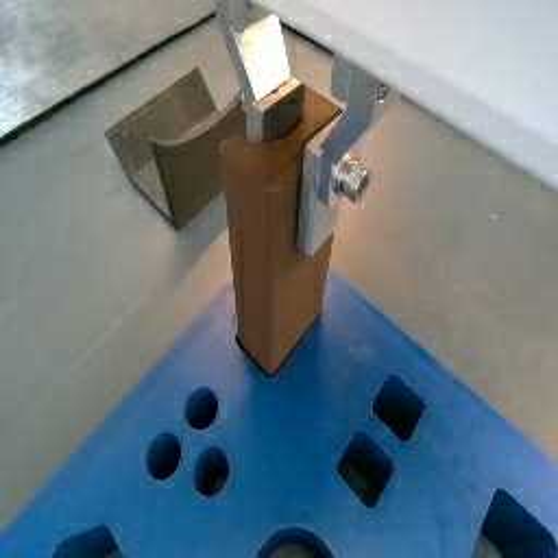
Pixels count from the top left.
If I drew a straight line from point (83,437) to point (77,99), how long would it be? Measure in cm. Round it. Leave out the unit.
34
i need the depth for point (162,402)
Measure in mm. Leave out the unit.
195
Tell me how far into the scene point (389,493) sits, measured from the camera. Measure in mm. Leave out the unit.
166
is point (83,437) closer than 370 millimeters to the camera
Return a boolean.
true
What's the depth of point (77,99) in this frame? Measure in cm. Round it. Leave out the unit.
43
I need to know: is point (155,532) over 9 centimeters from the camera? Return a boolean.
true
